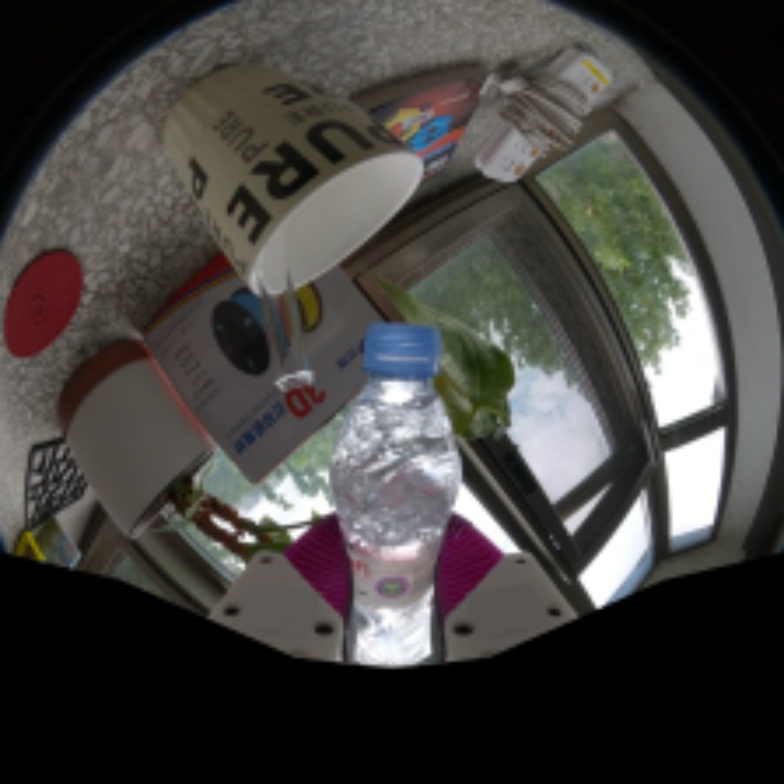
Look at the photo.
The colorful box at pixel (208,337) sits 253 mm from the camera.
